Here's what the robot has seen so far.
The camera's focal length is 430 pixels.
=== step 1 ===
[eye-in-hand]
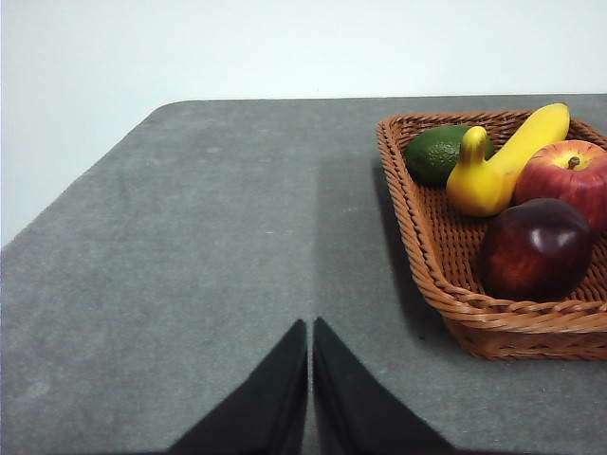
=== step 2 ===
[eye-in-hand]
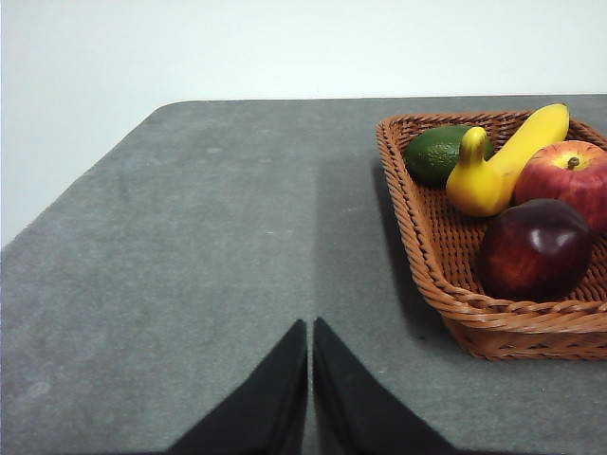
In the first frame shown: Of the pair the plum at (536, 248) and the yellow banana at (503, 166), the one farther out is the yellow banana.
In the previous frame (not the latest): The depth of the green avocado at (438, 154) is 387 millimetres.
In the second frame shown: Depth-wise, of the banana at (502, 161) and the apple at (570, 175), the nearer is the apple.
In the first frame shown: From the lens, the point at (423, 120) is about 434 millimetres away.
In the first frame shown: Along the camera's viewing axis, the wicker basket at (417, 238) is 262 millimetres out.
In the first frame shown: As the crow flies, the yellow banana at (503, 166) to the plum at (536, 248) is 114 millimetres.
